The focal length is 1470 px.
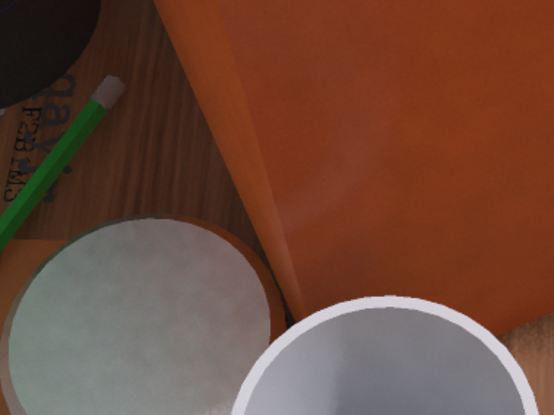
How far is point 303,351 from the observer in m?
0.36

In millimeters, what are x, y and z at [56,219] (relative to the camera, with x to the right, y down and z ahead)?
(-73, 4, 495)

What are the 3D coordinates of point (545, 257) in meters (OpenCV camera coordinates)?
(0.077, 0.015, 0.419)

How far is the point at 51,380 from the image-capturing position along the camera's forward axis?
428 millimetres

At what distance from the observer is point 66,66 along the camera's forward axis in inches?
20.54

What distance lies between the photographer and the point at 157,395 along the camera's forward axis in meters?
0.42

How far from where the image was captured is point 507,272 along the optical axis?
417 millimetres

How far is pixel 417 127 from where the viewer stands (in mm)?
332

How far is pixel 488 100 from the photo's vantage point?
0.33 m

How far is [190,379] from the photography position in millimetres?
423

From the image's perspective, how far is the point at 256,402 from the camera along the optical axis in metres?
0.36
